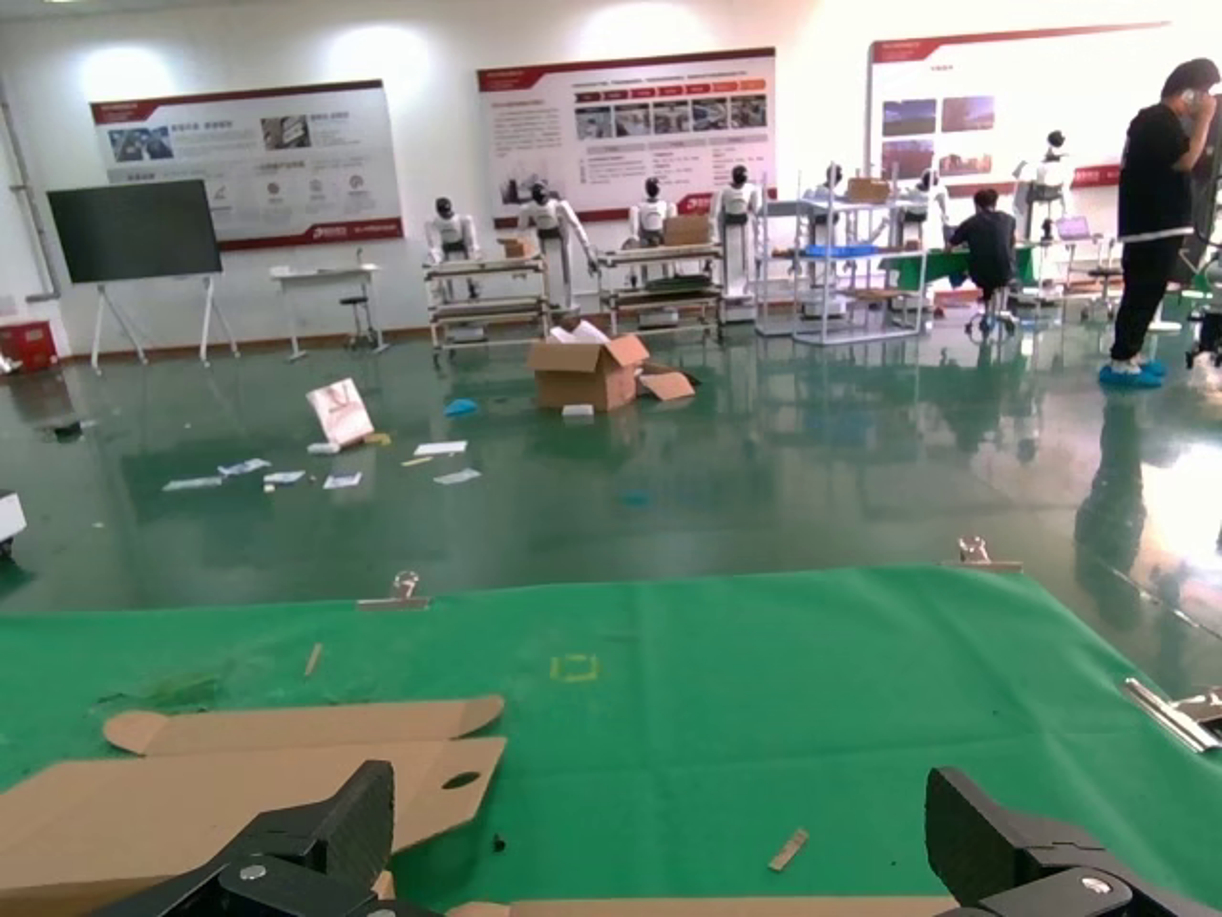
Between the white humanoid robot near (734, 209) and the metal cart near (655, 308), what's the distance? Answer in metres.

1.133 m

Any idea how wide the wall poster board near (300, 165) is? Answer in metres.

1.297 m

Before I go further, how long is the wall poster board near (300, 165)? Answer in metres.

2.475 m

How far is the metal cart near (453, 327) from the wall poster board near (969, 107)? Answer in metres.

4.946 m

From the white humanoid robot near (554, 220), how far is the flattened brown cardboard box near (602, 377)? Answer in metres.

2.957 m

